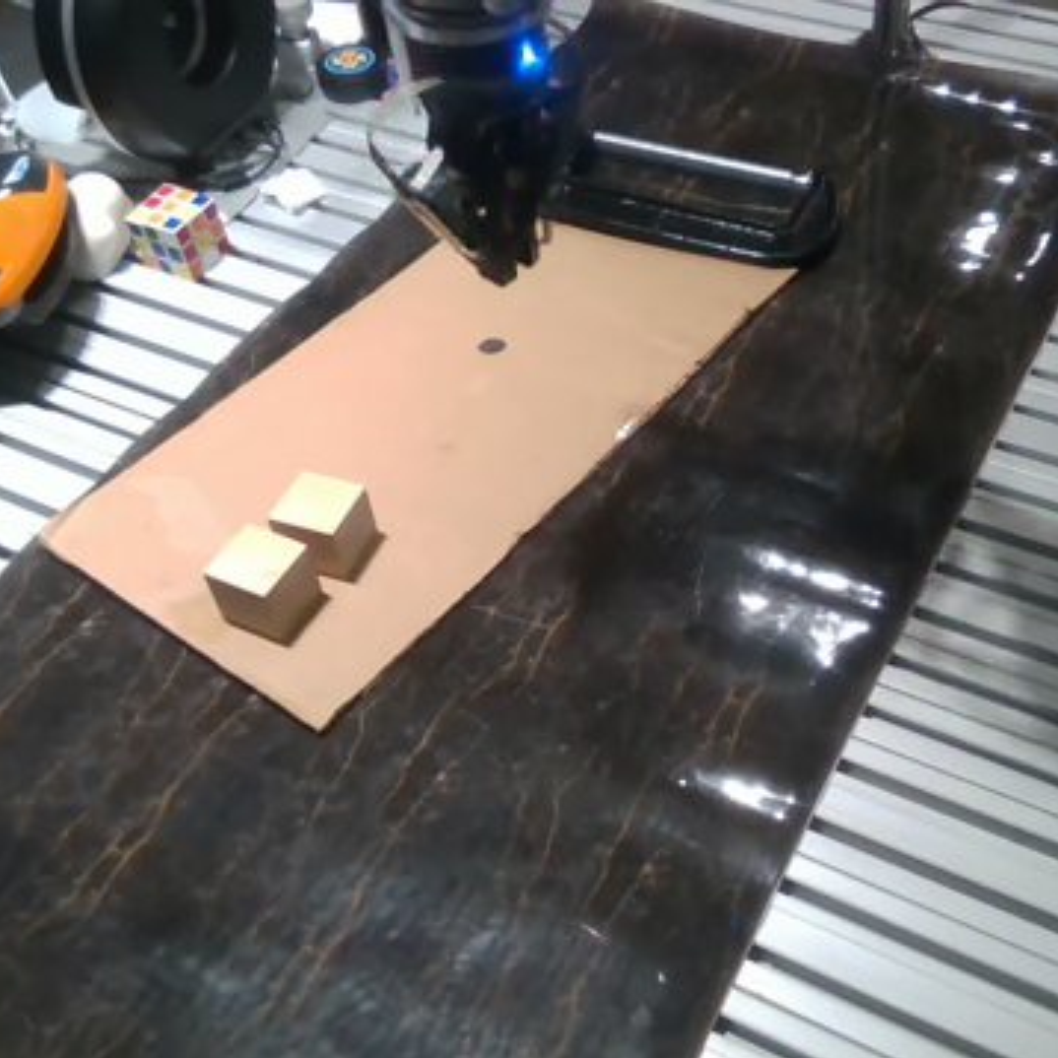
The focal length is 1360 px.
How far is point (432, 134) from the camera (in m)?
0.745
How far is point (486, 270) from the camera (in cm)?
82.2
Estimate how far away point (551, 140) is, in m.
0.814
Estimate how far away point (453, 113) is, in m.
0.725
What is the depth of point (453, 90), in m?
0.714
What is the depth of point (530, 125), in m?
0.770
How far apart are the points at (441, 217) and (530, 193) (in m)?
0.074
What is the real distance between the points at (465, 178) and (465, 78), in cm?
6.9
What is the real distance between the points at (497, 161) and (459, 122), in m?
0.039
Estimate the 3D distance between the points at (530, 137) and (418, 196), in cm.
7.8
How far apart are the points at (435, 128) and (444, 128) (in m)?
0.007
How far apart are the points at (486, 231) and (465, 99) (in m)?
0.095
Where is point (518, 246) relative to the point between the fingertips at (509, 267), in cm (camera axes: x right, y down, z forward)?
0.5, -1.3, 0.2
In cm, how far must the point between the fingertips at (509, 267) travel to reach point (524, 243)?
1.7
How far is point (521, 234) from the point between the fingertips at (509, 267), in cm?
2.2
